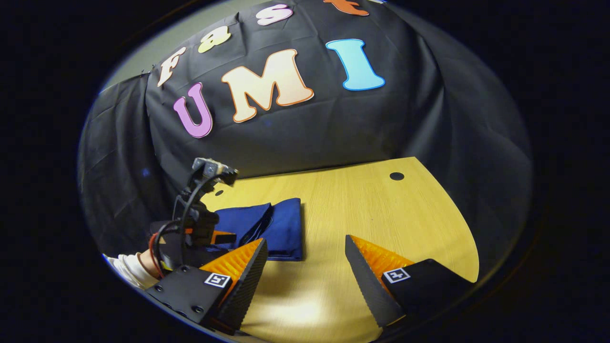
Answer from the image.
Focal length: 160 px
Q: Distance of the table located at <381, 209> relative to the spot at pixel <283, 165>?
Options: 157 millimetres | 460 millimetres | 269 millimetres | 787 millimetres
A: 460 millimetres
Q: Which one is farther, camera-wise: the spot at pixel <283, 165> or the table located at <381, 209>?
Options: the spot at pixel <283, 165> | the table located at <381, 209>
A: the spot at pixel <283, 165>
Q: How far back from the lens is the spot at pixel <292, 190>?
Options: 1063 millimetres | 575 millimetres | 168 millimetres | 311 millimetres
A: 575 millimetres
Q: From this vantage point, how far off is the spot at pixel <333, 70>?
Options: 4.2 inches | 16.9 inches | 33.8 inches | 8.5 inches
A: 16.9 inches
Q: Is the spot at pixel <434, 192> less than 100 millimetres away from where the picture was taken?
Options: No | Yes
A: No
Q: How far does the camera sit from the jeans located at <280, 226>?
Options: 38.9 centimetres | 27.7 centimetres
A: 38.9 centimetres
